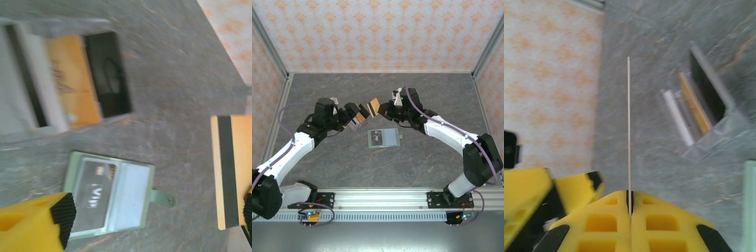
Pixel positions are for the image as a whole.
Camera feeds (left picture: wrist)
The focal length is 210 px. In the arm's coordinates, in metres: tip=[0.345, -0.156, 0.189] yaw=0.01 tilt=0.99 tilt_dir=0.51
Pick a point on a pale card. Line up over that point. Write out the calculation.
Pale card: at (93, 191)
Going straight down, the gripper lands at: (16, 159)
Error right in the picture ≈ 0.086 m
Error up in the picture ≈ -0.058 m
Picture right, in the arm's axes = (cos(yaw), sin(yaw)) = (cos(0.01), sin(0.01)) = (1.000, 0.010)
Picture up, in the arm's axes = (-sin(yaw), cos(yaw)) = (-0.010, 1.000)
Move = error right · picture right + error up · picture up = 0.086 · (1.000, 0.010) + (-0.058) · (-0.010, 1.000) = (0.087, -0.057) m
Goal = tip + move = (0.345, -0.156) + (0.087, -0.057) = (0.432, -0.213) m
Distance to move = √(0.087² + (-0.057)²) = 0.104 m
Lined up already (within 0.02 m)? 0.104 ≥ 0.02, so no
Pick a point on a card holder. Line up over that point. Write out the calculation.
Card holder: at (109, 194)
Going straight down, the gripper lands at: (16, 159)
Error right in the picture ≈ 0.110 m
Error up in the picture ≈ -0.067 m
Picture right, in the arm's axes = (cos(yaw), sin(yaw)) = (cos(0.01), sin(0.01)) = (1.000, 0.010)
Picture up, in the arm's axes = (-sin(yaw), cos(yaw)) = (-0.010, 1.000)
Move = error right · picture right + error up · picture up = 0.110 · (1.000, 0.010) + (-0.067) · (-0.010, 1.000) = (0.111, -0.066) m
Goal = tip + move = (0.345, -0.156) + (0.111, -0.066) = (0.456, -0.222) m
Distance to move = √(0.111² + (-0.066)²) = 0.129 m
Lined up already (within 0.02 m)? 0.129 ≥ 0.02, so no
